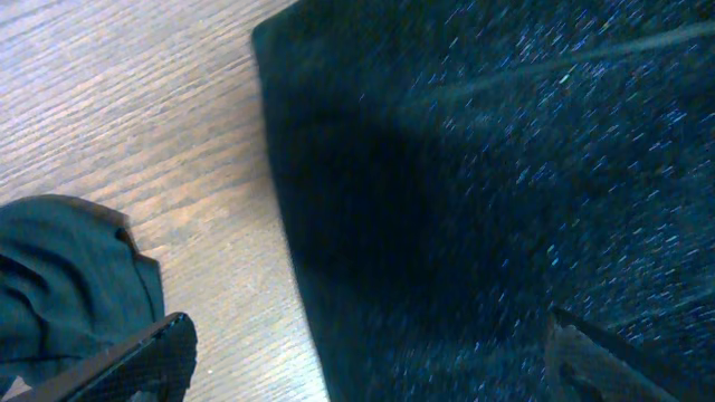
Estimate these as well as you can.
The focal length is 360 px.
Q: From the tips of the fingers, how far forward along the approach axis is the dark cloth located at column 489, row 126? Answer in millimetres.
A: 146 mm
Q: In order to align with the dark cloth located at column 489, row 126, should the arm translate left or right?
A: Right
